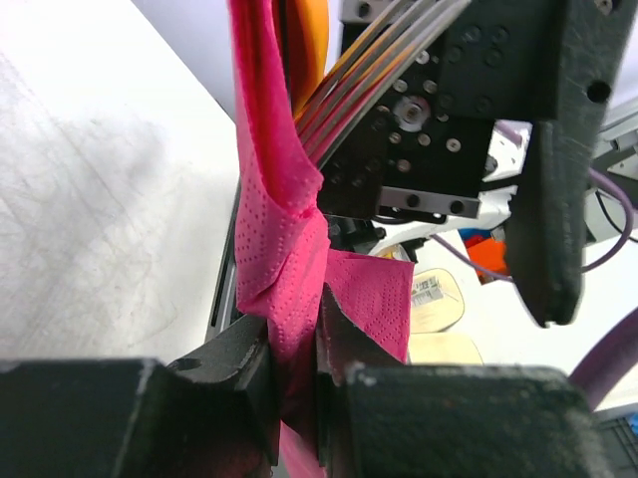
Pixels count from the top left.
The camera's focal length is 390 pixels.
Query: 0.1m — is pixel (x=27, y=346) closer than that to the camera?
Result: nope
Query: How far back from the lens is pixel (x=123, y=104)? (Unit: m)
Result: 0.390m
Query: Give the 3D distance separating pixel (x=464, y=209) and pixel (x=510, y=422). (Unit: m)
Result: 0.162m
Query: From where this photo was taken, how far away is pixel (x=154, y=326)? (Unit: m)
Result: 0.309m
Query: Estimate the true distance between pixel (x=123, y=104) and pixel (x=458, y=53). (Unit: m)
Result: 0.349m
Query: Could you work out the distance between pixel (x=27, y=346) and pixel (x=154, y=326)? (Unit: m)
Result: 0.093m
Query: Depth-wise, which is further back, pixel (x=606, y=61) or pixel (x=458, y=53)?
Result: pixel (x=458, y=53)
